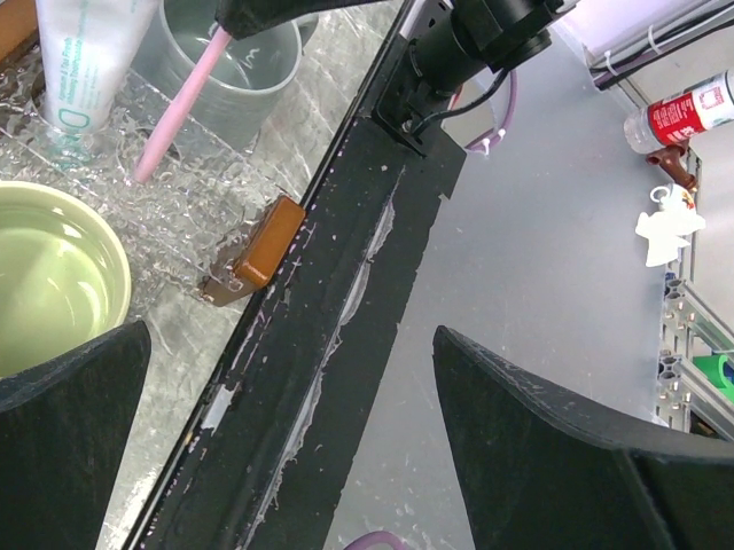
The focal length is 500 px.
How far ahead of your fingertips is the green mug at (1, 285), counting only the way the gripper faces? That'd be 89 millimetres.
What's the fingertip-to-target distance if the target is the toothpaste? 160 millimetres.
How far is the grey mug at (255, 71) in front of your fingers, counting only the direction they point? 272 millimetres ahead.
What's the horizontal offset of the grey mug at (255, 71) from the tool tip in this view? It's 37 millimetres to the left.
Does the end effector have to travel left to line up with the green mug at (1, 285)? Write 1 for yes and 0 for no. 1
